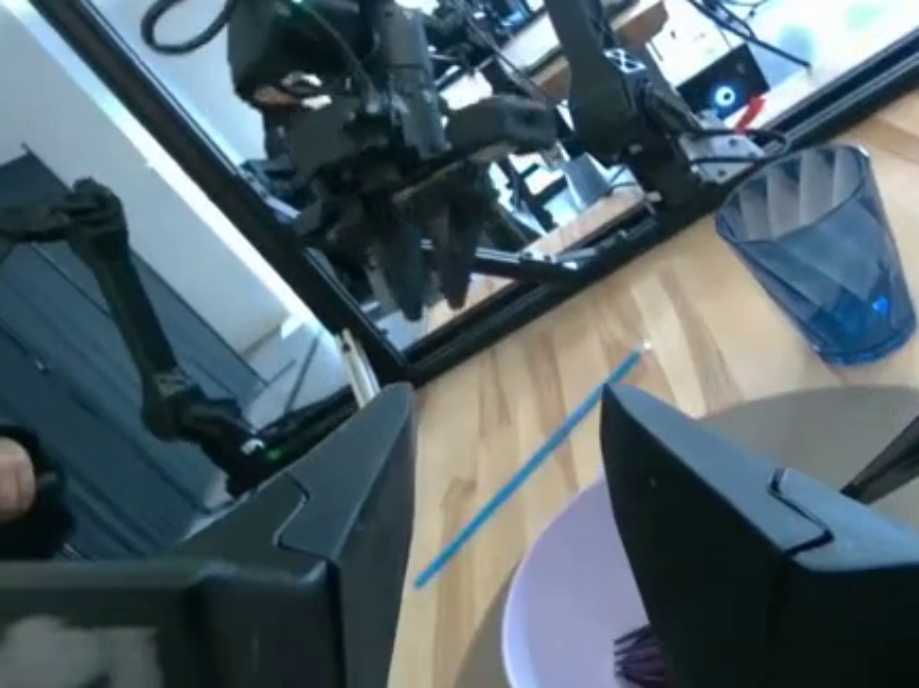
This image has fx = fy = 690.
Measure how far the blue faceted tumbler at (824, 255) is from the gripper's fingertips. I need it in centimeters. About 33 centimeters.
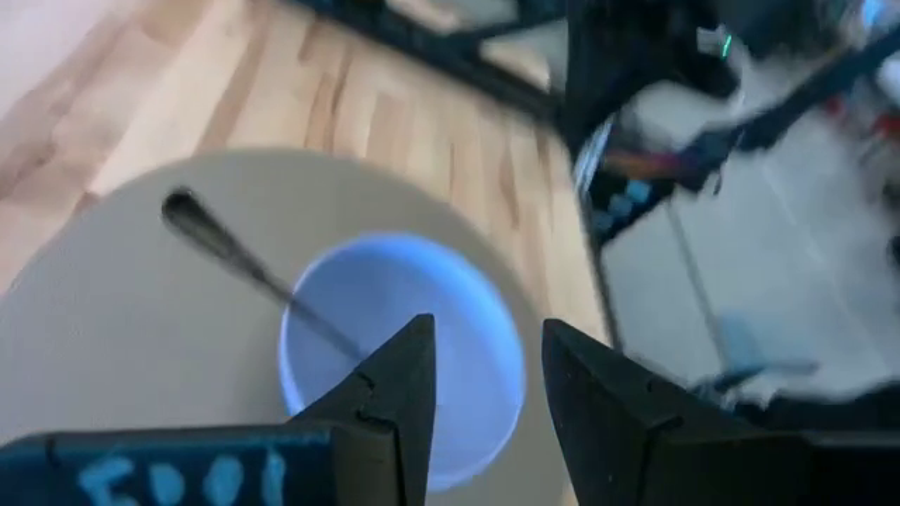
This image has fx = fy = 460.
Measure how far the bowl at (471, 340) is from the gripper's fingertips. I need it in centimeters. About 22 centimeters.
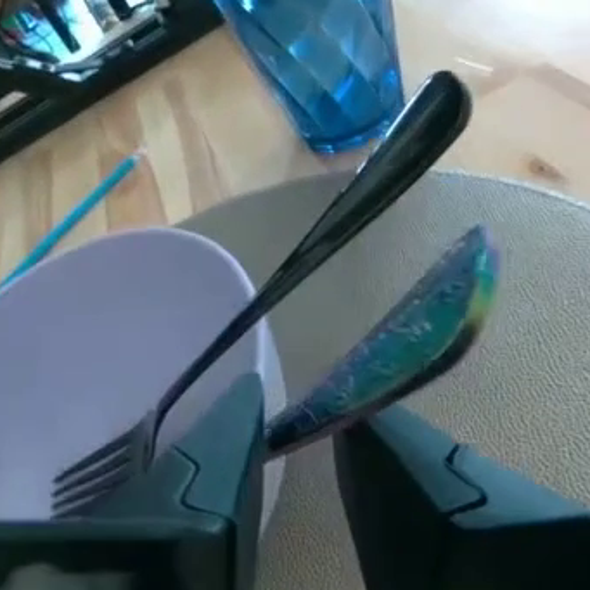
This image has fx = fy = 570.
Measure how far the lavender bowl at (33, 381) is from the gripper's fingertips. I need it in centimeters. About 16 centimeters.
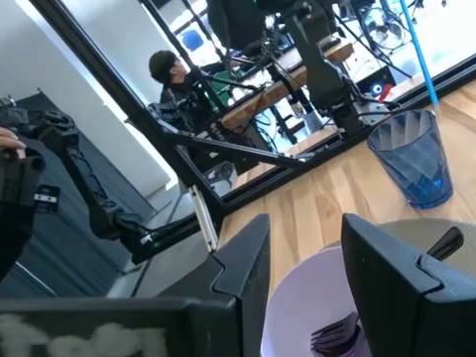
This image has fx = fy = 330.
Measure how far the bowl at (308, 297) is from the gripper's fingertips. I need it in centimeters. About 29 centimeters.
